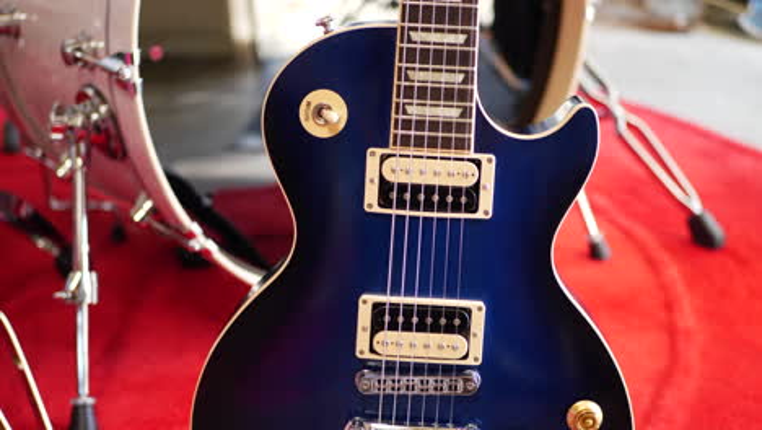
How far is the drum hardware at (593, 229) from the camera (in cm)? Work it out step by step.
Endpoints: (583, 190), (601, 260)
Physical size ~ 7.0 cm
Apparent size = sqrt((601 - 583)**2 + (260 - 190)**2) = 72 px
Focal length ~ 1740 px
Distance from the camera = focal length * physical size / apparent size = 1740 * 7.0 / 72 = 169.2 cm
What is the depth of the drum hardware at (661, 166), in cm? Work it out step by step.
Endpoints: (583, 63), (720, 248)
Physical size ~ 22.6 cm
Apparent size = sqrt((720 - 583)**2 + (248 - 63)**2) = 230 px
Distance from the camera = focal length * physical size / apparent size = 1740 * 22.6 / 230 = 171.0 cm
